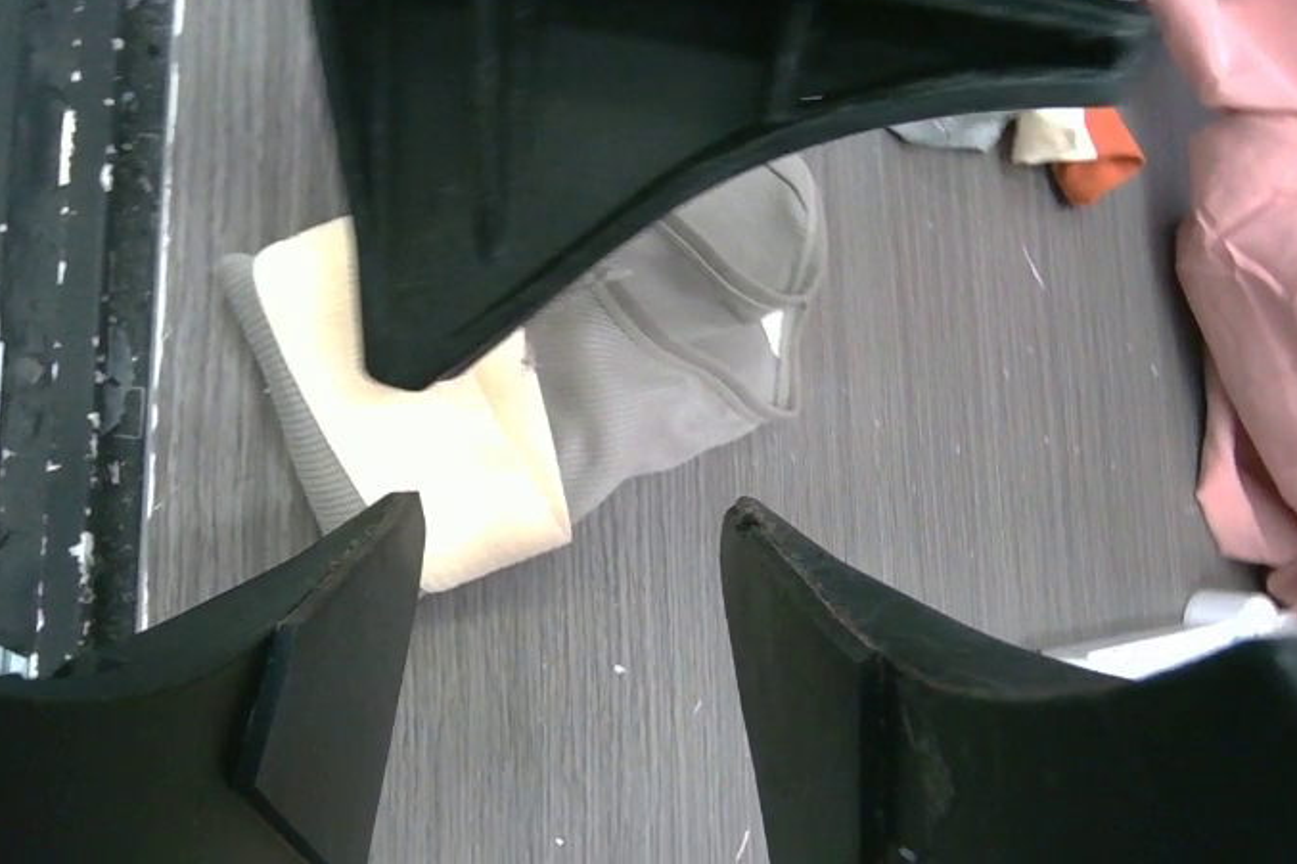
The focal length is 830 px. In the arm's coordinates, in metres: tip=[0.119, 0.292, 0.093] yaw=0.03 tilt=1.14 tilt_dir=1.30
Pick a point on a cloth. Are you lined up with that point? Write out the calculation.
Cloth: pixel (1294, 230)
Going straight down, the gripper lands at: (456, 524)
Offset right in the image ≈ 0.420 m
Offset up in the image ≈ 0.151 m
Image right, in the arm's axes = (cos(yaw), sin(yaw)) = (cos(0.03), sin(0.03)) = (1.000, 0.030)
Image up, in the arm's axes = (-sin(yaw), cos(yaw)) = (-0.030, 1.000)
Move = offset right * image right + offset up * image up = 0.420 * (1.000, 0.030) + 0.151 * (-0.030, 1.000) = (0.415, 0.164) m
Target = tip + move = (0.119, 0.292) + (0.415, 0.164) = (0.534, 0.456) m
Length of the move = sqrt(0.415^2 + 0.164^2) = 0.446 m
Lined up (within 0.02 m)? 0.446 >= 0.02, so no
